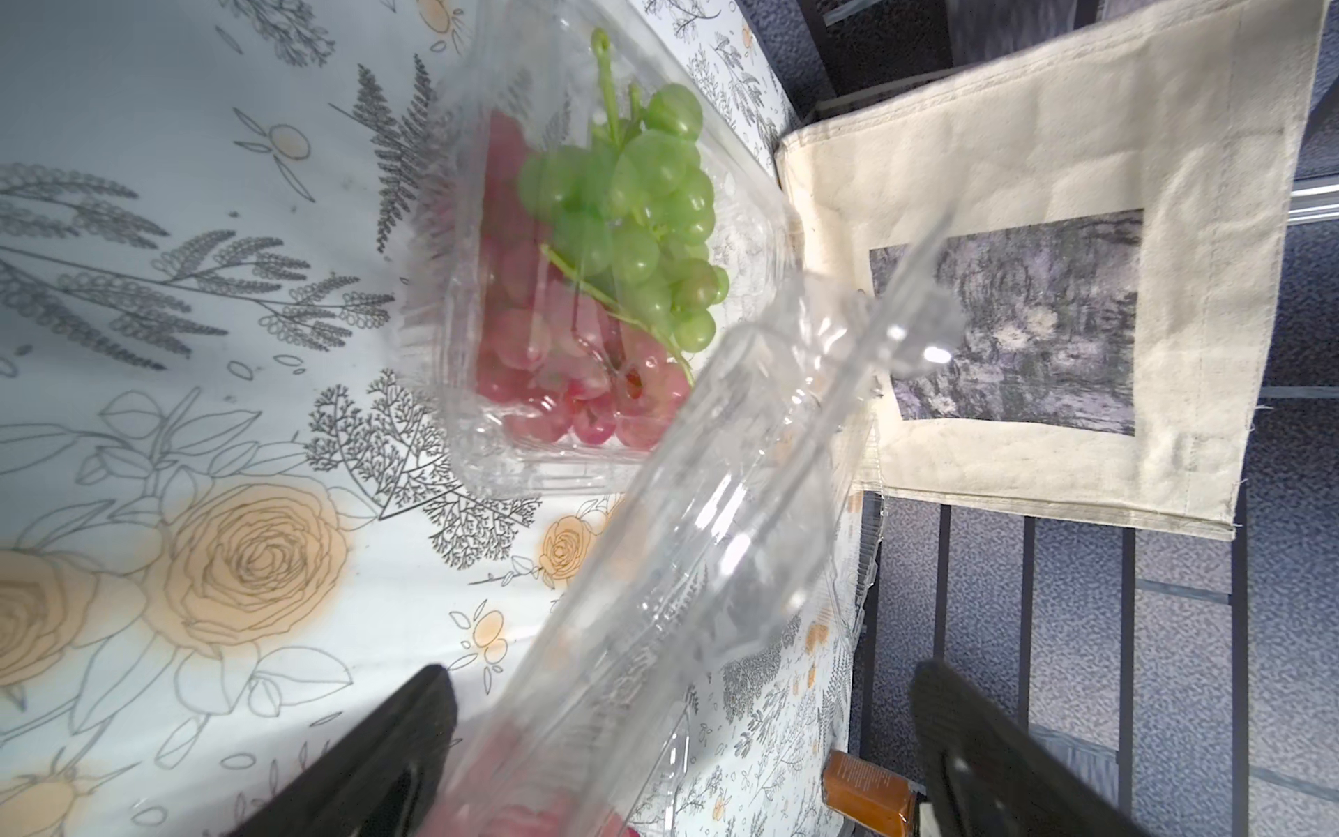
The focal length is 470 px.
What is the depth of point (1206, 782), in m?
0.476
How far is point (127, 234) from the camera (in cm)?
10.3
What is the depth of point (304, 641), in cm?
13.1
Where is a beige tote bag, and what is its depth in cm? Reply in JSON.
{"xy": [1109, 152], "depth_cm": 27.0}
